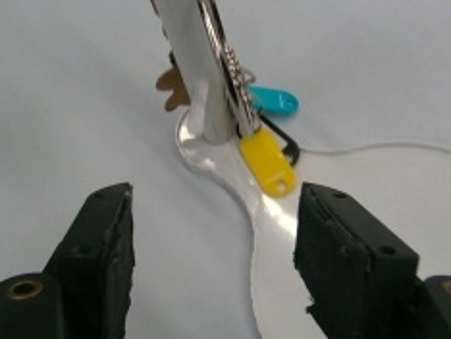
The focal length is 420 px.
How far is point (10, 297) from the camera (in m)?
0.067
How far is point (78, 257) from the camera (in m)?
0.071
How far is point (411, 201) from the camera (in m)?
0.243
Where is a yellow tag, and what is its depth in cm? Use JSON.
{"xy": [268, 162], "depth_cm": 26.3}
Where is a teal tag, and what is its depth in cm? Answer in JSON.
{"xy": [274, 101], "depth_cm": 28.3}
